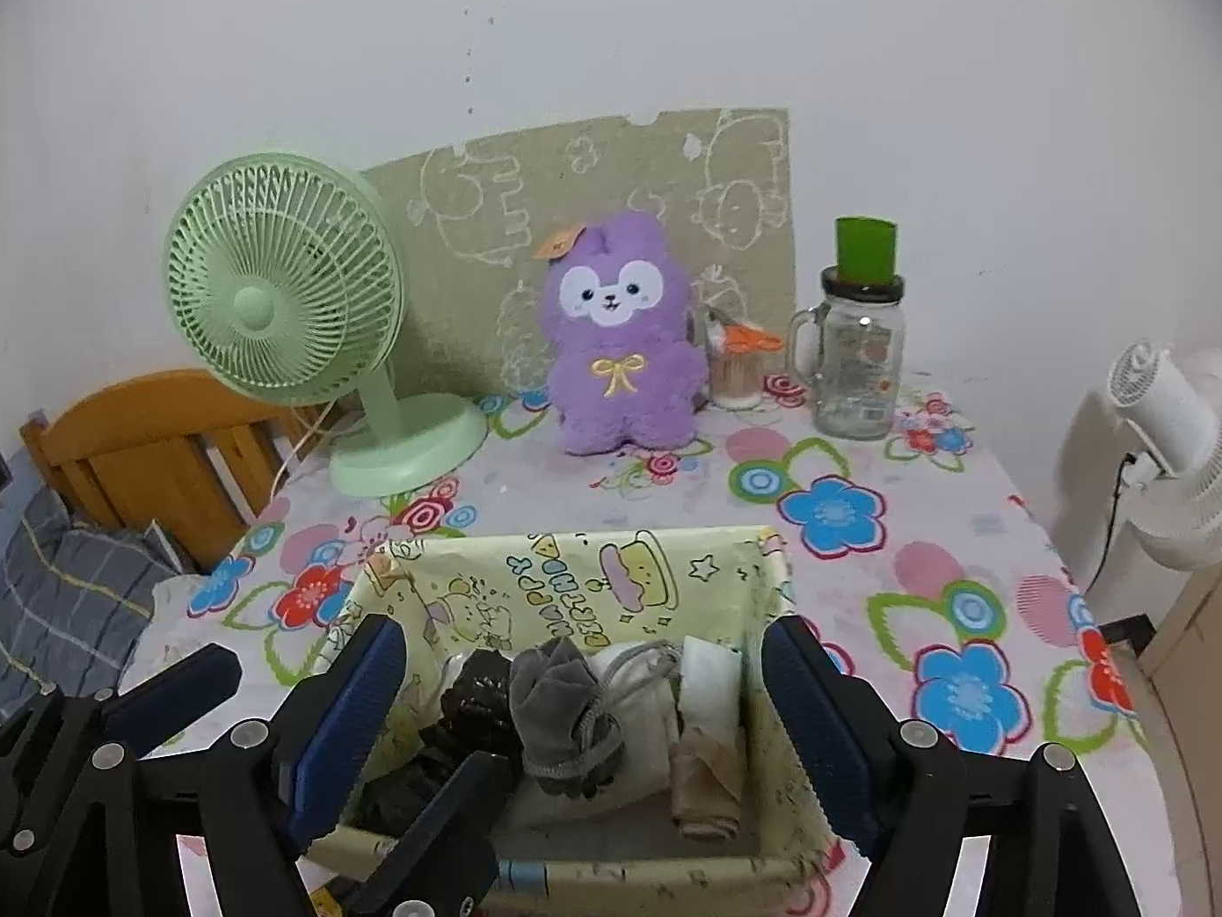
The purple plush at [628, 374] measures 12 cm across.
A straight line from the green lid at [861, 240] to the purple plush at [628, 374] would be 22 cm long.
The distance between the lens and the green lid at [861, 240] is 35 cm.
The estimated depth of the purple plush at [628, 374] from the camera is 44 cm.
